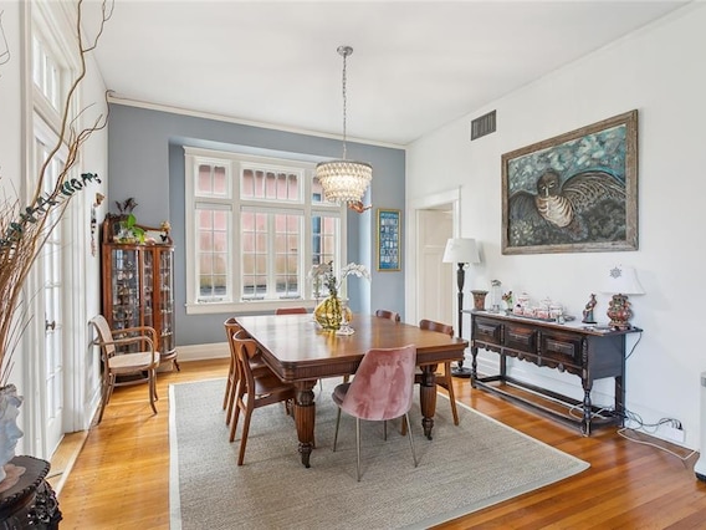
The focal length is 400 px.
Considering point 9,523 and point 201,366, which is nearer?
point 9,523

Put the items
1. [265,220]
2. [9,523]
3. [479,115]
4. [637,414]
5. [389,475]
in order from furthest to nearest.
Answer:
1. [265,220]
2. [479,115]
3. [637,414]
4. [389,475]
5. [9,523]

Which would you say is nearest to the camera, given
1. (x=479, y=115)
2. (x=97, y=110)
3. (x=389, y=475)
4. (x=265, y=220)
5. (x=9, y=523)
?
(x=9, y=523)

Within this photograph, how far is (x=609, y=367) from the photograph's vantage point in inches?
121

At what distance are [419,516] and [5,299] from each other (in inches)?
78.9

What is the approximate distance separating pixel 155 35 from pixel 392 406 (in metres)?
3.41

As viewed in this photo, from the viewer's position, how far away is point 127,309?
14.0 ft

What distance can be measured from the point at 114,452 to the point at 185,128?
368cm

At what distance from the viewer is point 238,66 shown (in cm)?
377

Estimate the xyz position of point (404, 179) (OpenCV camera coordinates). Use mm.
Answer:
(821, -1348, 6262)

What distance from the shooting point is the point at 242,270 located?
5.73 meters

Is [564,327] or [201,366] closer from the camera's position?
[564,327]

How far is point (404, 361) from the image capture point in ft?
7.81

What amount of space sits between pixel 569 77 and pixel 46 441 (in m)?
4.94

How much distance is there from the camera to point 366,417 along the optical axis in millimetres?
2391

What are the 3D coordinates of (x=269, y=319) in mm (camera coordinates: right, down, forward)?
(-813, 527, 3882)

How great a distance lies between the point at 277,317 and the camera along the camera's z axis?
392 centimetres

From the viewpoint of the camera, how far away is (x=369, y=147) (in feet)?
19.9

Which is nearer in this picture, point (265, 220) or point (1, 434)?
point (1, 434)

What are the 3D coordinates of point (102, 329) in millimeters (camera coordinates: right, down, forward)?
(-2167, 555, 3495)

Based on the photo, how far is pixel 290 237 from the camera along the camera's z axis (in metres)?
6.06

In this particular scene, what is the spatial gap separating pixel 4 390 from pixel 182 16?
2.91 m

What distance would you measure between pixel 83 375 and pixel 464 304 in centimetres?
405
